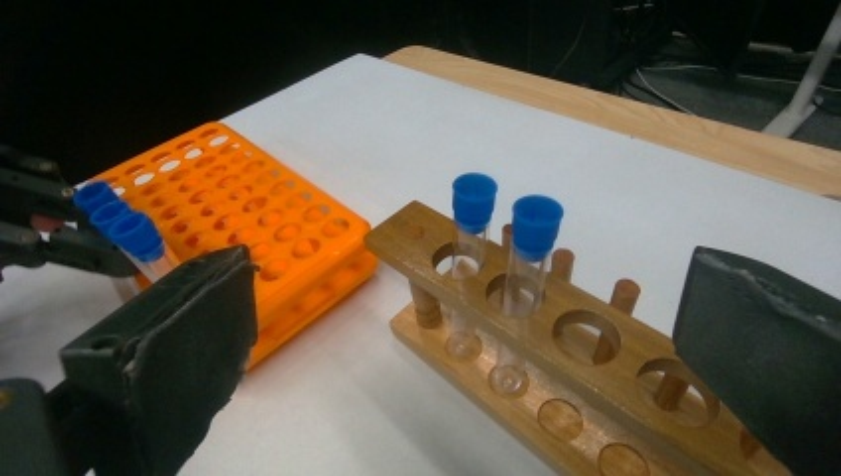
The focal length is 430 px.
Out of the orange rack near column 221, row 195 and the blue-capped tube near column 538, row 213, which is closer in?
the blue-capped tube
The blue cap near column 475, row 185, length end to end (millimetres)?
about 22 millimetres
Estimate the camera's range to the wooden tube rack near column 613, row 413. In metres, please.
about 0.135 metres
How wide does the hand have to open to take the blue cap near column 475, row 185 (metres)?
about 0.014 metres
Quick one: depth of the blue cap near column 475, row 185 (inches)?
about 6.2 inches
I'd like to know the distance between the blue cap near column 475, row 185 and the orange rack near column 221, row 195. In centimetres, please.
about 22.7 centimetres
